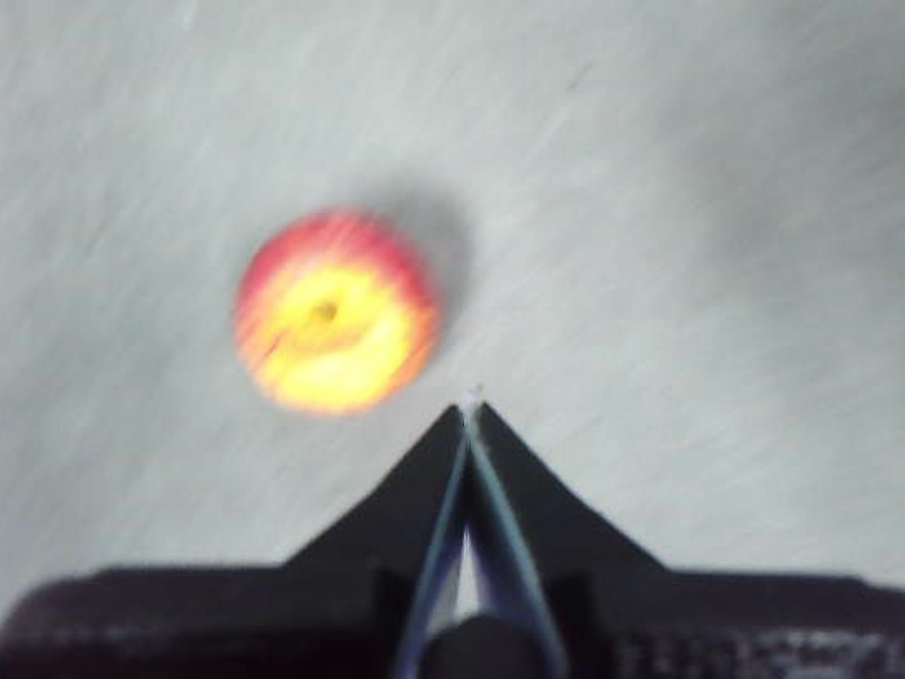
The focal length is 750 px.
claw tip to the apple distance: 14cm
